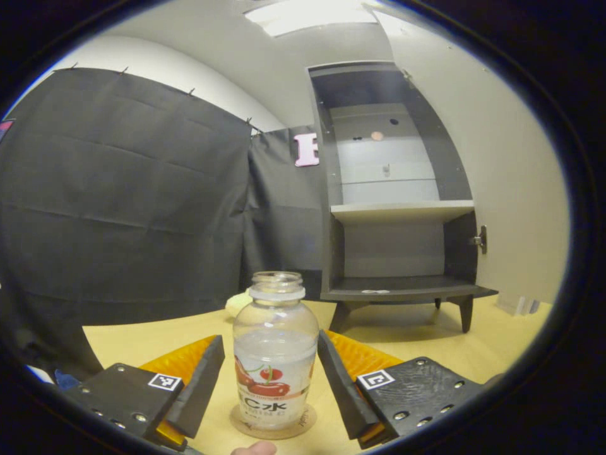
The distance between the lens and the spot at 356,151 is 30.0 in.
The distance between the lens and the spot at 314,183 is 49.4 in.
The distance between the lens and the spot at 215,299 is 38.8 in.
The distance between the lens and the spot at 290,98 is 101.1 in.
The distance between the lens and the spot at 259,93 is 96.4 in.
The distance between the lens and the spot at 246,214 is 49.0 in.
